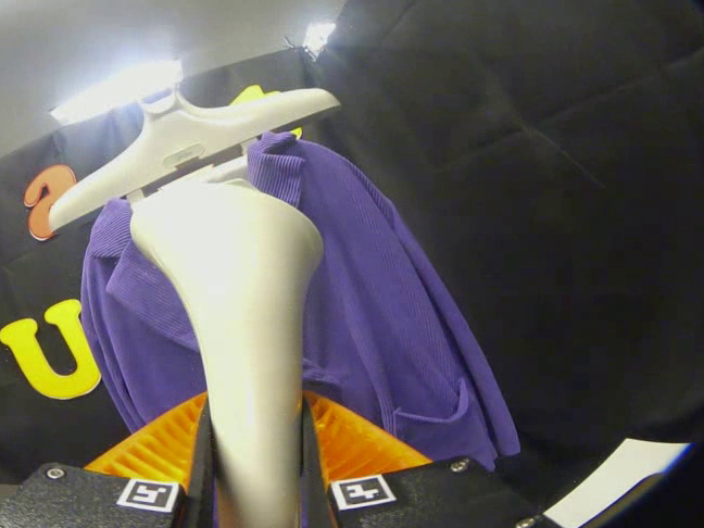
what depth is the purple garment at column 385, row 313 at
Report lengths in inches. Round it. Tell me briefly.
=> Somewhere near 13 inches.
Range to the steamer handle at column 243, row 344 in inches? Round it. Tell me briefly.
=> About 4 inches.
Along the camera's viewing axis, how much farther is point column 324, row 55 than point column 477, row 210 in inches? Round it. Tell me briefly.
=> Estimated 8 inches.
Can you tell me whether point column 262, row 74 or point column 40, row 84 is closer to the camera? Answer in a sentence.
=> Point column 262, row 74 is nearer the lens.
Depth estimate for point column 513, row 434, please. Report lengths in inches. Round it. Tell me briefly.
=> Roughly 15 inches.
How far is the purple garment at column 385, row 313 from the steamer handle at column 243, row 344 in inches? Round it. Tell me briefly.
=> Just about 9 inches.
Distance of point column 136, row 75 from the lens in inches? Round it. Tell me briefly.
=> 84 inches from the camera.
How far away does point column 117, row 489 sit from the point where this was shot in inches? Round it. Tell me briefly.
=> Roughly 2 inches.
